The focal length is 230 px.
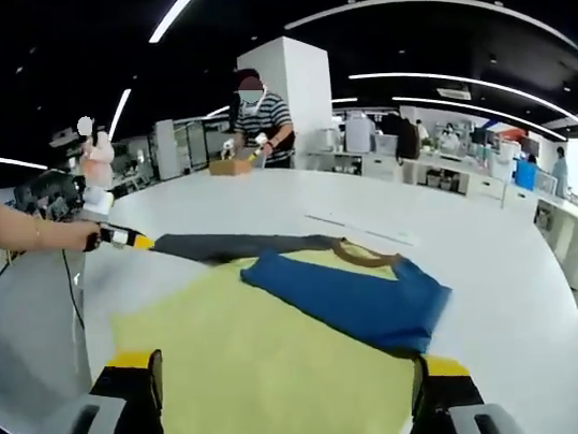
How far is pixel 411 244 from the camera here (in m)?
0.42

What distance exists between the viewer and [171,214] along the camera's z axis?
2.478 ft

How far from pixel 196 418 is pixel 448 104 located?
22.387ft

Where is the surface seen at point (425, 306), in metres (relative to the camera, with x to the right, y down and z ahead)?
(0.179, 0.110, 0.240)

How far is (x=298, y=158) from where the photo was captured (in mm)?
2992

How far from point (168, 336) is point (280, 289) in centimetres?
16.7

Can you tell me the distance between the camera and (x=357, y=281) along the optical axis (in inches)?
12.21

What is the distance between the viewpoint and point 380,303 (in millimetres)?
261

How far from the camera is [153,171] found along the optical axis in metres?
4.88

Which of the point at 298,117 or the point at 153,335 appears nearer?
the point at 153,335

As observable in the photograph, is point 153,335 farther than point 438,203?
No

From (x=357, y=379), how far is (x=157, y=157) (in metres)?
6.00

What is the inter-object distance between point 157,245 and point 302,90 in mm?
3100

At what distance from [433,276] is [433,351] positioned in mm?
161

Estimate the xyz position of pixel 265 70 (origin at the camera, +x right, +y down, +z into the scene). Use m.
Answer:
(-0.325, -2.189, 2.849)

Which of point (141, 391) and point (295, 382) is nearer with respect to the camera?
point (141, 391)

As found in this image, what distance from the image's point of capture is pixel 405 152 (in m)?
2.10

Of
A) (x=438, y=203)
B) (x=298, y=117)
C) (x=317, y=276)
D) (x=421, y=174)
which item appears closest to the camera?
(x=317, y=276)

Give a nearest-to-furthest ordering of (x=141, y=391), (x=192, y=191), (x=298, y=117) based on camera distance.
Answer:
(x=141, y=391) → (x=192, y=191) → (x=298, y=117)

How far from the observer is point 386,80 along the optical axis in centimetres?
487.6

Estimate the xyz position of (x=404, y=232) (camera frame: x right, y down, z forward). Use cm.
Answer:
(26.7, 2.9, 47.6)

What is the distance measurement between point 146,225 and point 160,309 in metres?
0.51

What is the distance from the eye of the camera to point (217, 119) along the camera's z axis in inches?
221.48
